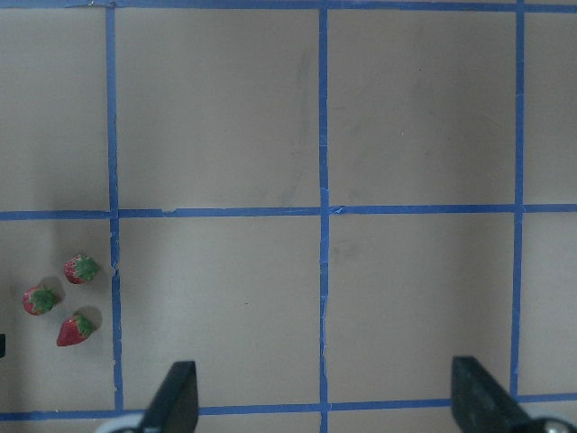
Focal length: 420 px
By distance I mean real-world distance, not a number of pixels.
The point at [58, 151] lies at a distance from the point at [64, 298] of about 17.0 cm.
Taking depth into account, the point at [302, 159] and the point at [353, 175] are 6.4 cm apart.
The distance from the camera to the point at [416, 190] comes out to 50.1 cm.
The distance separating the point at [416, 190] and the point at [380, 418] is roughly 28.2 cm.
The distance from the camera to the point at [302, 159] comes out to 49.2 cm.
The point at [403, 203] is at a depth of 50.1 cm.
The distance from the camera to the point at [353, 175] comes out to 49.6 cm.
